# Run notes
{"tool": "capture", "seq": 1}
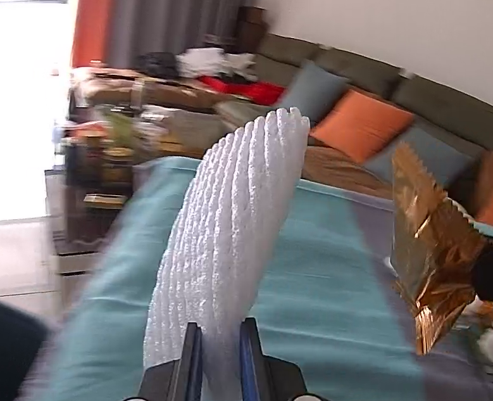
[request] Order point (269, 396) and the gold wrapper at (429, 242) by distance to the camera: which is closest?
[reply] point (269, 396)
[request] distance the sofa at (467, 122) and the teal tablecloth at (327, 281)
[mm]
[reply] 1737 mm
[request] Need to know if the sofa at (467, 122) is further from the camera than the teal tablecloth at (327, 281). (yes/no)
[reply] yes
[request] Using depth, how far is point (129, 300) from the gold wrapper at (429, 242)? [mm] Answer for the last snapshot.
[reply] 194 mm
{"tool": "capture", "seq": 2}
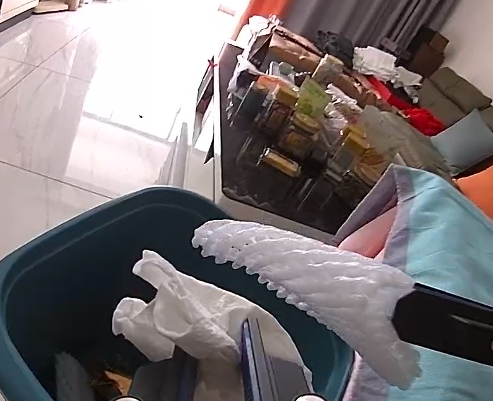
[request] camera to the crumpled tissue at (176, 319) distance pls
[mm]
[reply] 109 mm
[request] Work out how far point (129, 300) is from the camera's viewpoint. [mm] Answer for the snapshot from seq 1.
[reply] 252 mm
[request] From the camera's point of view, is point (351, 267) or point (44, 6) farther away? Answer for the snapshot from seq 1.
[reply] point (44, 6)
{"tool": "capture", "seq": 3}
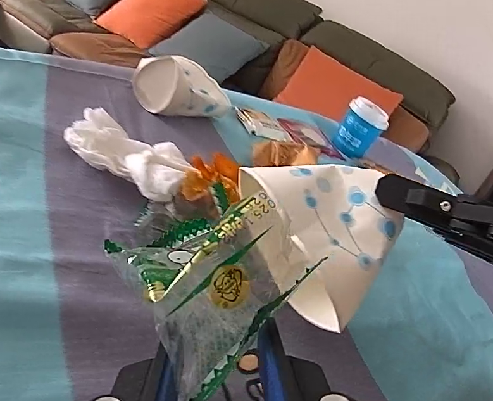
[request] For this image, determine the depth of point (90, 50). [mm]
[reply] 1349 mm
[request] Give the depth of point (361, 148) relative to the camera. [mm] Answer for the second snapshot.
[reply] 1001 mm
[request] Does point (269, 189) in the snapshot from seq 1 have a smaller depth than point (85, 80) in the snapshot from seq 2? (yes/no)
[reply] yes
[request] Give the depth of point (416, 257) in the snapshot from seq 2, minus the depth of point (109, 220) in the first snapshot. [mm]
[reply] -617 mm
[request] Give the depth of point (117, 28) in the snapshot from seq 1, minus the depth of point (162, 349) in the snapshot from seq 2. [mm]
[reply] 3065 mm
